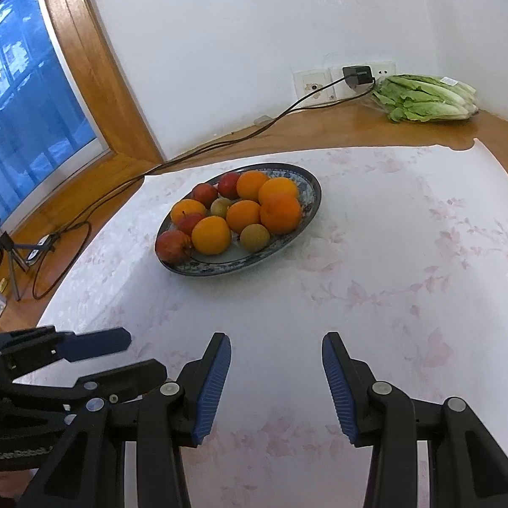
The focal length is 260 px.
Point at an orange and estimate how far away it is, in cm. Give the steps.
Pixel: (210, 237)
Edges: (205, 218), (217, 254)
Span in pixels = √((217 - 205)² + (254 - 218)²) = 38 px
True span ≈ 3.3 cm
Distance = focal length · true span / span in pixels = 260 · 3.3 / 38 = 22.6 cm
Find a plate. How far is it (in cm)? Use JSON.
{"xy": [236, 258], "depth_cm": 22.2}
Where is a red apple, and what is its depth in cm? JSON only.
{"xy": [229, 180], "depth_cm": 27.1}
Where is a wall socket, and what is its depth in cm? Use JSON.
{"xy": [306, 81], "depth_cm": 45.8}
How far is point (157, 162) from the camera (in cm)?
50.3
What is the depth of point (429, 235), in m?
0.187
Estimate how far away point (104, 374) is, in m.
0.104
